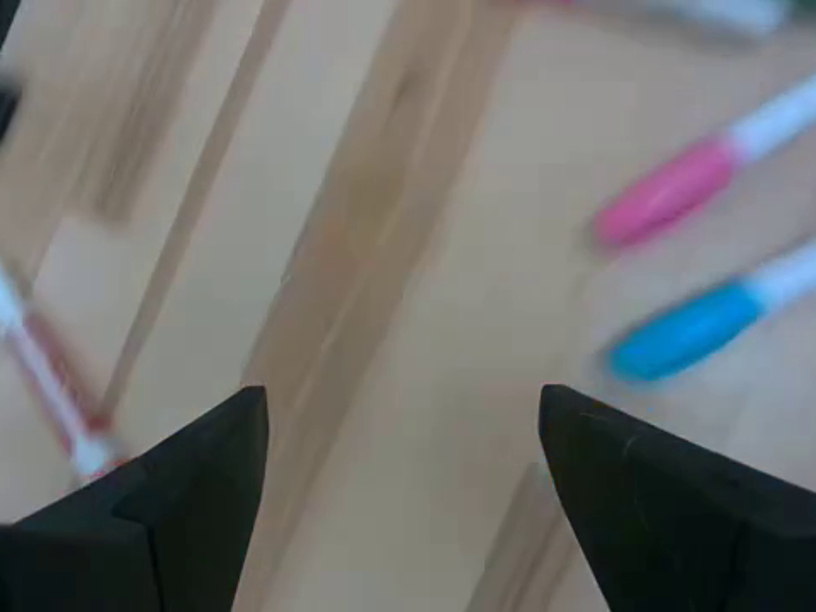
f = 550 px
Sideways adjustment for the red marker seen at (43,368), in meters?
It's 0.117m left.
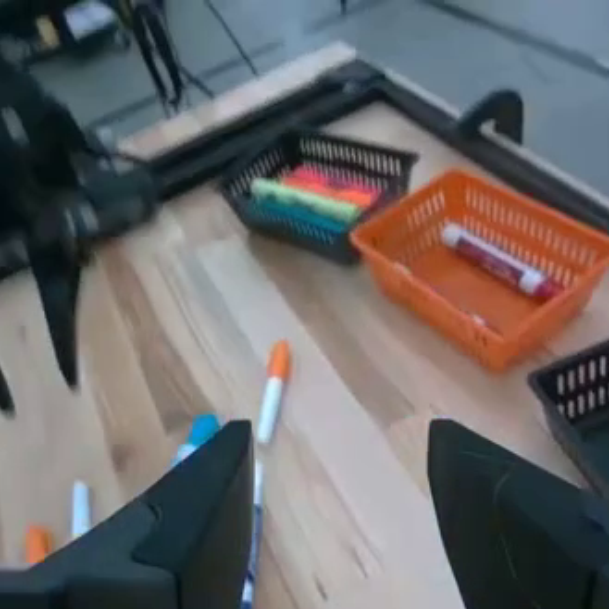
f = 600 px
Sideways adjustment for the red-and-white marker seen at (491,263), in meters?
It's 0.148m right.
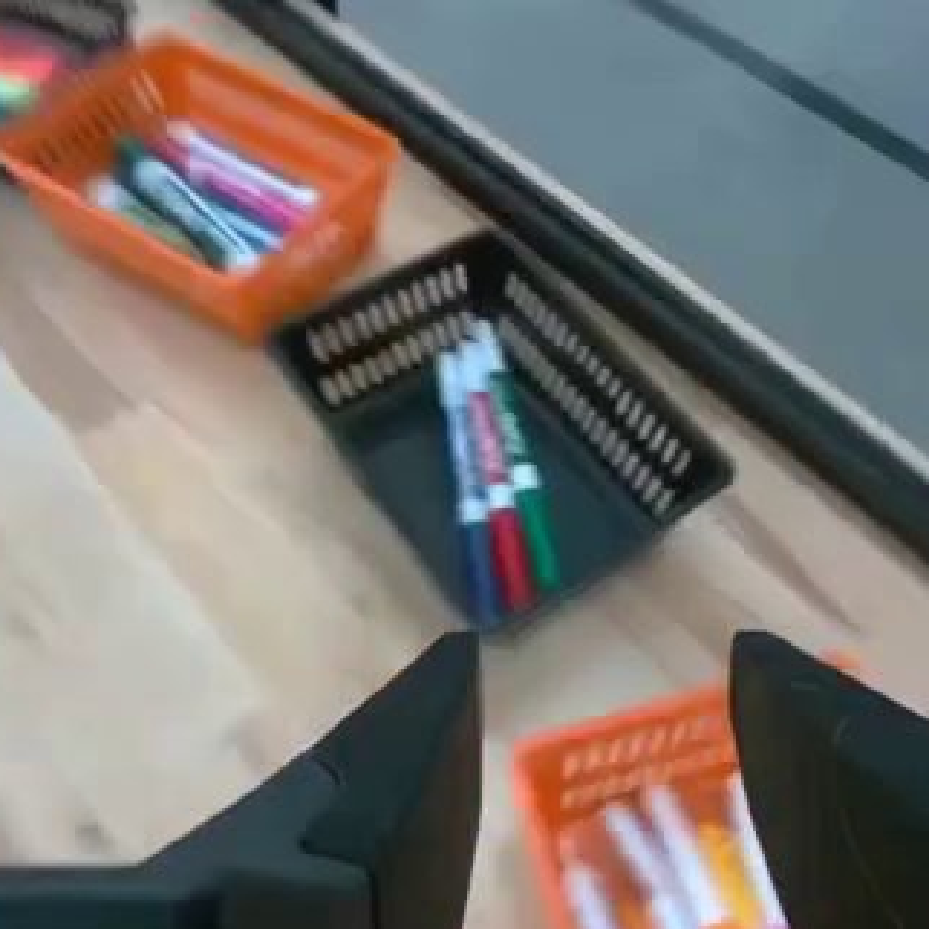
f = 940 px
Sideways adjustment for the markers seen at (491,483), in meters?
It's 0.021m left.
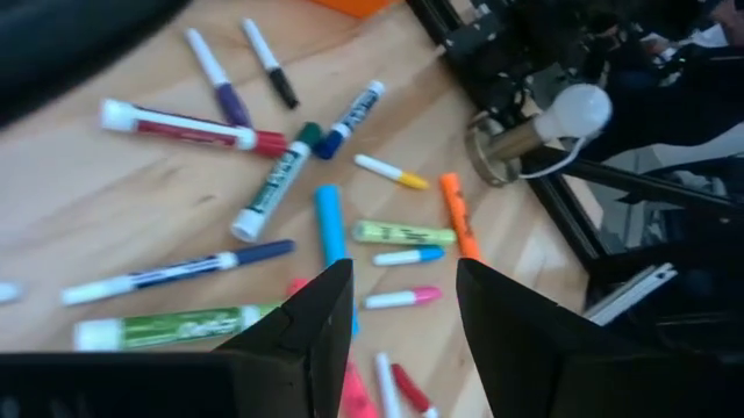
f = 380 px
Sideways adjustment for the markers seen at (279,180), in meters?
It's 0.082m left.
